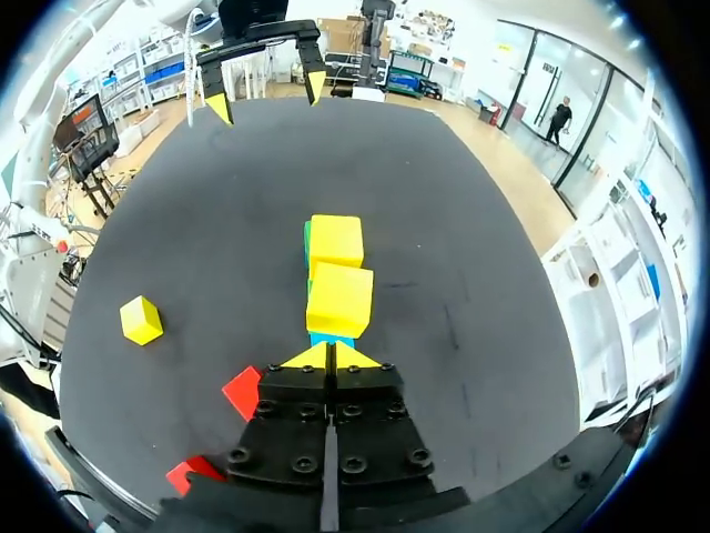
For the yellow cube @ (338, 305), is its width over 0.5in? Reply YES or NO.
YES

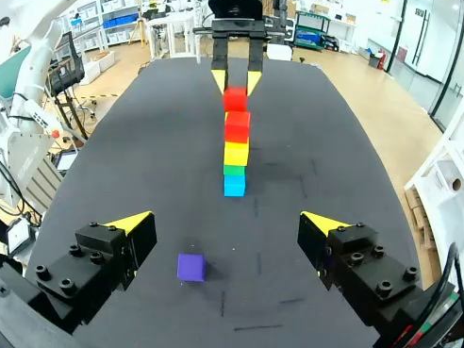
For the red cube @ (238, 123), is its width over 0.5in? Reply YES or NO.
YES

